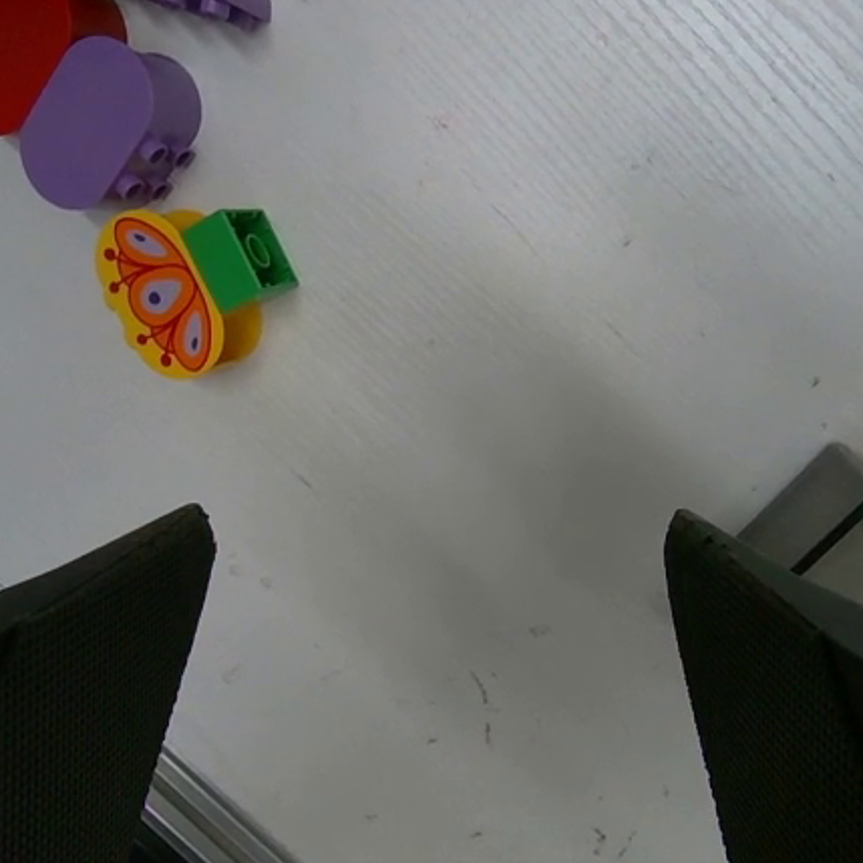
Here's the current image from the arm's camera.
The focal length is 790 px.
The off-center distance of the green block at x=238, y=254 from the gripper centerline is 7.5 centimeters left.
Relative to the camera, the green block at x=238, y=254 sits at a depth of 27.4 centimeters.
